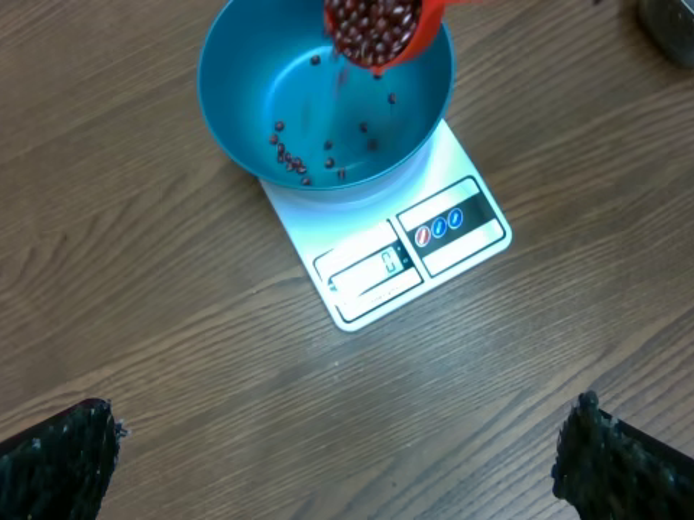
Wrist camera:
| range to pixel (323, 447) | 0.35 metres |
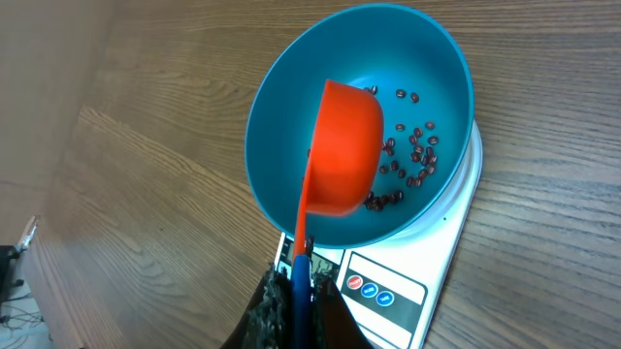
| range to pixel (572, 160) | 0.22 metres |
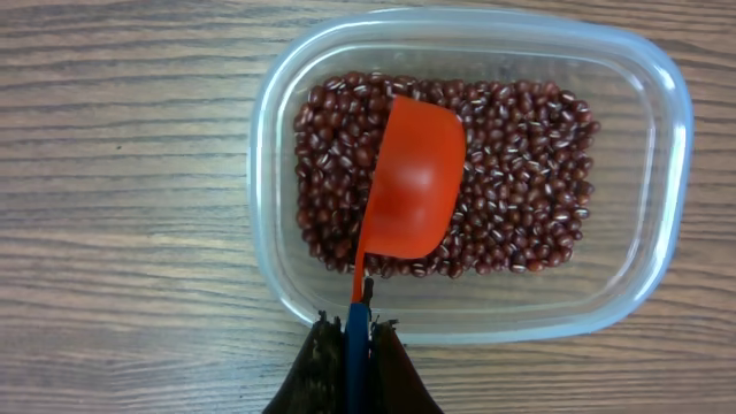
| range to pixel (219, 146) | 0.19 metres |
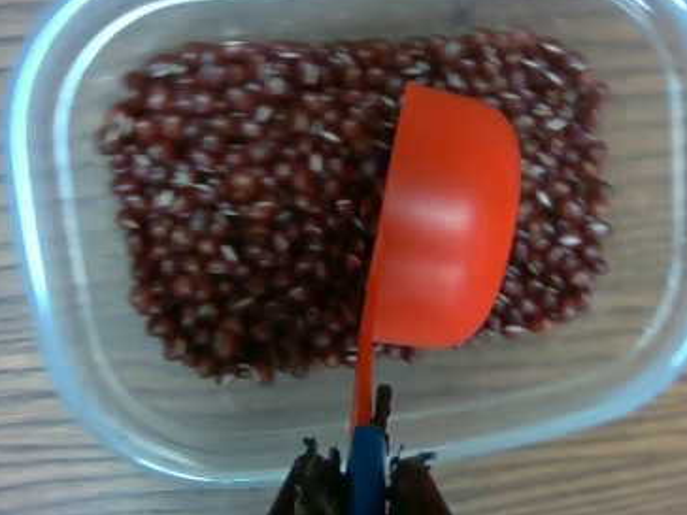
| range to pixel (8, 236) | 0.19 metres |
